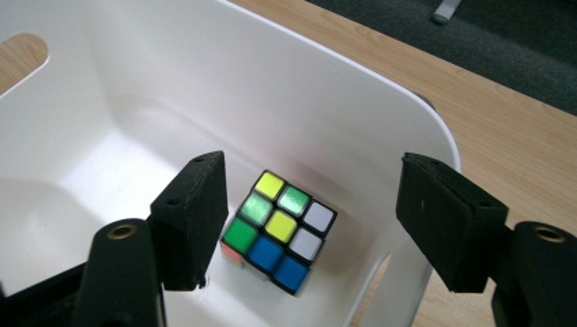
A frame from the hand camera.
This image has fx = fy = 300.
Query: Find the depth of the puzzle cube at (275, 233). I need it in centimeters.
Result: 17.9 centimeters
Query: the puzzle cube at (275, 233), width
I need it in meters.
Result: 0.054 meters
